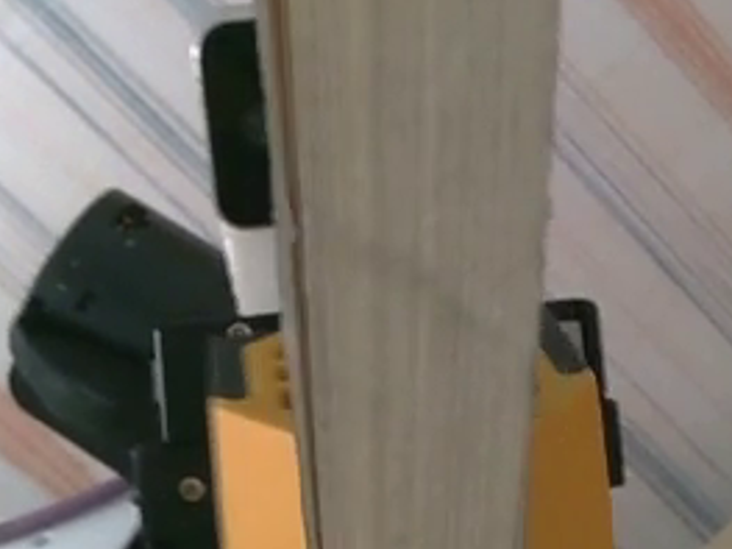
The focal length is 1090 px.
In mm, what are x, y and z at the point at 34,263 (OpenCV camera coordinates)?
(-220, -7, 743)

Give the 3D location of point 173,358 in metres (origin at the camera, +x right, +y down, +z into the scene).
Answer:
(-0.048, 0.021, 0.280)

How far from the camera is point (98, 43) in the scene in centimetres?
72.2

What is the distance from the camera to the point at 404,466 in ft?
0.178

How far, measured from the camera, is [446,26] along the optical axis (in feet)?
0.154

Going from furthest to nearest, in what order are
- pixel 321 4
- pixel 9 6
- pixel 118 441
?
1. pixel 9 6
2. pixel 118 441
3. pixel 321 4

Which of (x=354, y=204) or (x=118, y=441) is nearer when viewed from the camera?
(x=354, y=204)

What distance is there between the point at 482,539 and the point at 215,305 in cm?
26.1

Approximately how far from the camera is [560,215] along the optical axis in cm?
76.4

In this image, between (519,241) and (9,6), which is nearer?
(519,241)

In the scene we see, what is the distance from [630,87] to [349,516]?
734mm

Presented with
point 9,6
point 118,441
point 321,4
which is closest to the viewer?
point 321,4

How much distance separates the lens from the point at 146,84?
728mm

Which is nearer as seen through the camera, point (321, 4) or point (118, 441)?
point (321, 4)

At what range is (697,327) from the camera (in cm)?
77.8

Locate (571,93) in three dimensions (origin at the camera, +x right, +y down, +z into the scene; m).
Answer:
(0.143, -0.125, 0.752)

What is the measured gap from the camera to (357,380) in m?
0.053

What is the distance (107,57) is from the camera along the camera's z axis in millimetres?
723

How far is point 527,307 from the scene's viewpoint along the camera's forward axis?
0.170ft

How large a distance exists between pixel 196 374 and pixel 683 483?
0.599 metres
